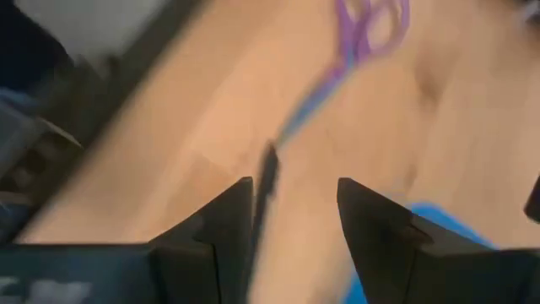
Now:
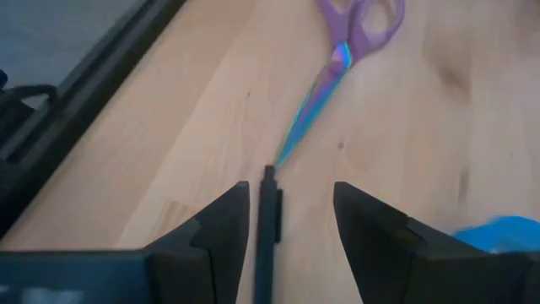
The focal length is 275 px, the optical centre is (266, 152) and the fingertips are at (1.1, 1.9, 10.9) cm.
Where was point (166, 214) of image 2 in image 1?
[192, 173]
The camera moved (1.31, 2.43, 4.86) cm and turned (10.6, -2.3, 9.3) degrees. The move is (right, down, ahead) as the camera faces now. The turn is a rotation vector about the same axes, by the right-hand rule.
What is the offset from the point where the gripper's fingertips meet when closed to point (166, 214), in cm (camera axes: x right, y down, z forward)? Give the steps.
Same point in image 1: (192, 173)
Lens distortion: small
Corrected for the turn = (192, 173) rotated by (-10.6, 2.3, -9.3) degrees = (210, 236)
Parallax in x = 210 − 166 = 44 px
Pixels from centre = 210 − 266 = -56 px
Depth = (focal length × move right − pixels from centre × move ahead) / parallax = (275 × 1.31 − (-56) × 4.86) / 44 = (360.25 − (-272.16)) / 44 = 632.41 / 44 = 14.4 cm
Right of the camera = (x − centre x) × depth / focal length = (166 − 266) × 14.4 / 275 = -5.2 cm
Down from the camera = (y − centre y) × depth / focal length = (214 − 152) × 14.4 / 275 = 3.2 cm
Offset = (right, down, depth) − fingertips = (-5.2, 3.2, 14.4) − (1.1, 1.9, 10.9) = (-6.3, 1.3, 3.5) cm
Is that point where the fingertips would close? no
